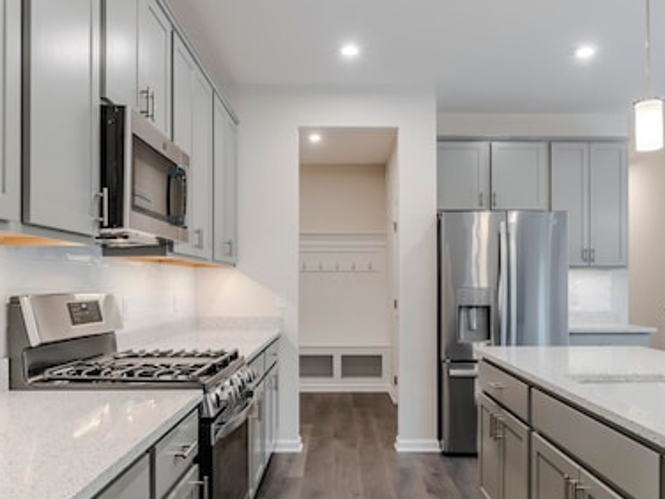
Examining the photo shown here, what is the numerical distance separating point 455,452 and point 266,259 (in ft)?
6.45

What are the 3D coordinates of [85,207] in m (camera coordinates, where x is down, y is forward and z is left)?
(-0.12, 1.64, 0.73)

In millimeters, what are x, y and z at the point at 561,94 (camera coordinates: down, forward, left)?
(-1211, 4226, -1812)

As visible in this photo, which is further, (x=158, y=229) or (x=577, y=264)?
(x=577, y=264)

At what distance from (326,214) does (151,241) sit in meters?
3.92

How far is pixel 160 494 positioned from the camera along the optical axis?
1.34 metres

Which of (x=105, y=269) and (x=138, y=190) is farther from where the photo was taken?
(x=105, y=269)

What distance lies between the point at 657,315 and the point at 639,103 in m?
4.50

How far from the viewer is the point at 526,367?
213cm

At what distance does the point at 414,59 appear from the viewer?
11.8ft

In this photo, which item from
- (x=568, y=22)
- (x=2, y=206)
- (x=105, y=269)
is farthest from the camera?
(x=568, y=22)

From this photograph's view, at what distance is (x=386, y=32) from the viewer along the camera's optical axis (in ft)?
10.6

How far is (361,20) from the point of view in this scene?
3095 millimetres

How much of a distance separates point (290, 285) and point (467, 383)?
58.2 inches

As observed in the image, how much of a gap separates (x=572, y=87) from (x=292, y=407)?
3197mm

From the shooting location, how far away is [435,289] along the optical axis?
4.00 m

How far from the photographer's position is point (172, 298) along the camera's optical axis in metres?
3.45

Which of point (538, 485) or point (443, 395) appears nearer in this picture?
point (538, 485)

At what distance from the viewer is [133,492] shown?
3.87ft

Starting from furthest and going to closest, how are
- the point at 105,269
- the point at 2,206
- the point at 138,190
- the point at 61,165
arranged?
the point at 105,269 > the point at 138,190 > the point at 61,165 > the point at 2,206

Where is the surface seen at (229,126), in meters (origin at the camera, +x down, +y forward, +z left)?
(-0.83, 3.74, 0.69)

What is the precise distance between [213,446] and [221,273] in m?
2.35

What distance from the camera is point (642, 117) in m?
2.18
